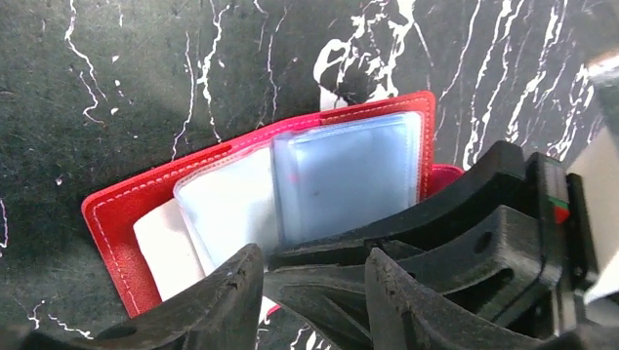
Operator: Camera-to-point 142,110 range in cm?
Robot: 14.7
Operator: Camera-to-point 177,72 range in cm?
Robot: 15.0
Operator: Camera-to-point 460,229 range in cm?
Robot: 15.7
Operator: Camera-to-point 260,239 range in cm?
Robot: 19.7
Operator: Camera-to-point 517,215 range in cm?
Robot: 12.3
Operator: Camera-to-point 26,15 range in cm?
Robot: 12.0
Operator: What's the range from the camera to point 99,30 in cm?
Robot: 13.1
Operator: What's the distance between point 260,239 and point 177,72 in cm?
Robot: 8.4
